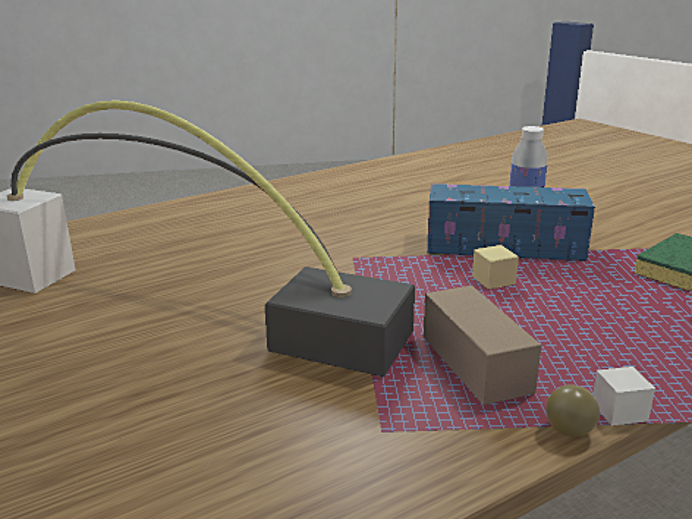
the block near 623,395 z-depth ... 60.4 cm
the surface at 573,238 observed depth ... 91.6 cm
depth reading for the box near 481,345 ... 63.5 cm
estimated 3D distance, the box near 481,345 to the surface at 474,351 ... 1.2 cm
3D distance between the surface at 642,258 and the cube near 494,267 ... 18.9 cm
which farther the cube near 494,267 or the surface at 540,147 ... the surface at 540,147
